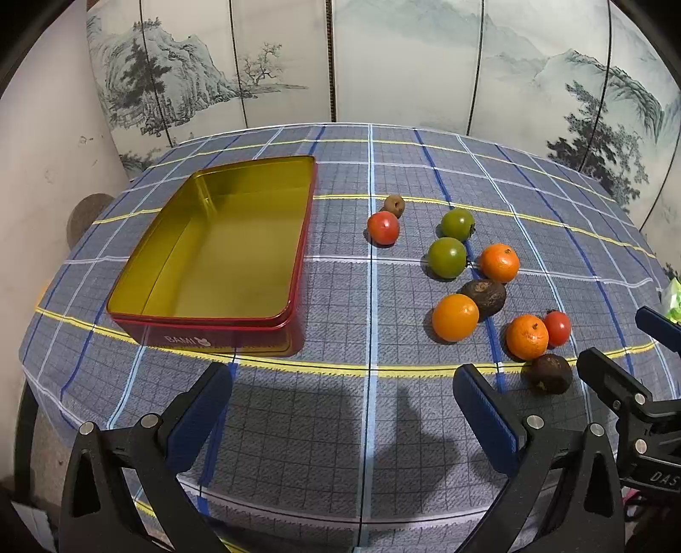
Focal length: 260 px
In order to be centred horizontally, the dark wrinkled fruit at 488,294 would have to be shifted to the left.
toward the small brownish fruit at 393,204, the camera-relative depth direction for the dark wrinkled fruit at 488,294: farther
To place the small red tomato at 381,225 at the dark wrinkled fruit at 488,294, the robot would have to move it horizontally to the right in the image.
The way the dark wrinkled fruit at 488,294 must go, vertically in the frame, to land at the small brownish fruit at 393,204 is up.
